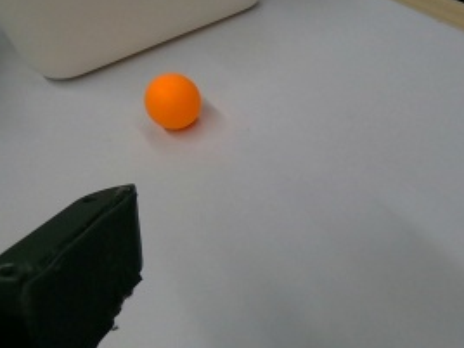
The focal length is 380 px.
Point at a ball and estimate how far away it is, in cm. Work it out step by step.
Pixel: (172, 101)
Opposite edges: (144, 102), (201, 102)
Apparent span = 201 - 144 = 57 px
Actual span ~ 3.9 cm
Distance from the camera = focal length * actual span / apparent span = 380 * 3.9 / 57 = 26.0 cm
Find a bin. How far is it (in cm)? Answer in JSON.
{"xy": [116, 6], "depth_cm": 31.1}
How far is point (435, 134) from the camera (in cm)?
27.3
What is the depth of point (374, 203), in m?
0.235
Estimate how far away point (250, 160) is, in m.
0.262
